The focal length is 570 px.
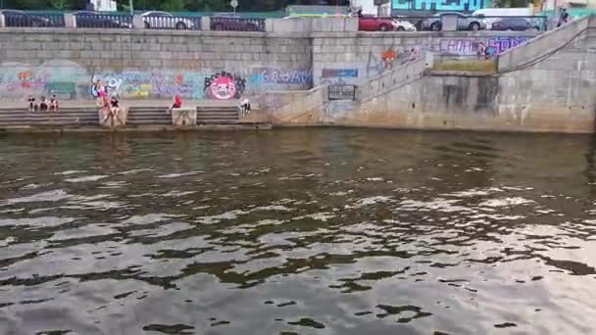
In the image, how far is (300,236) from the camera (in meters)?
13.6

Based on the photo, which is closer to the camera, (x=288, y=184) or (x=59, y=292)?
(x=59, y=292)

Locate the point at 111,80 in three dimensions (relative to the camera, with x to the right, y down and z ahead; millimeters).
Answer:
(-11141, -5176, 34062)

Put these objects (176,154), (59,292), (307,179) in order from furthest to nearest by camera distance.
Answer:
(176,154) → (307,179) → (59,292)

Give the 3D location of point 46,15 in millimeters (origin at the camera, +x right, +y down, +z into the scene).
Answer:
(-14601, -8852, 33156)

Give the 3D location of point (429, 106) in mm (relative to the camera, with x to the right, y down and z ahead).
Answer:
(7259, -3373, 31438)

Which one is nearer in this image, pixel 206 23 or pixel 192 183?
pixel 192 183

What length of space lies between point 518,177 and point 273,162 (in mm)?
9136

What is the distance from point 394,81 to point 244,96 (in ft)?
30.6

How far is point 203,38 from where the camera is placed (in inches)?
1345

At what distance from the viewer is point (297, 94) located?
31734mm

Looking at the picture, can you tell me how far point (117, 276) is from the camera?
11.1m

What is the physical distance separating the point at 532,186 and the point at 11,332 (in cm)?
1621

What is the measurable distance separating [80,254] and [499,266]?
8833 millimetres

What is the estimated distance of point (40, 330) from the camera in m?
8.96

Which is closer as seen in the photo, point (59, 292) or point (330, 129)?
point (59, 292)

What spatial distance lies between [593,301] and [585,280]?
98 centimetres

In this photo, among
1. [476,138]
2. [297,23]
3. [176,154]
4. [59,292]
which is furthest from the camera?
[297,23]

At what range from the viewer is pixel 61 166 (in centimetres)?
2127

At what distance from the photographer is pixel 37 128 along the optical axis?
94.7ft

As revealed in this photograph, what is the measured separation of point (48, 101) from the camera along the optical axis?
102 feet

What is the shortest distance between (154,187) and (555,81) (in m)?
23.0

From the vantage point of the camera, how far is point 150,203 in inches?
645
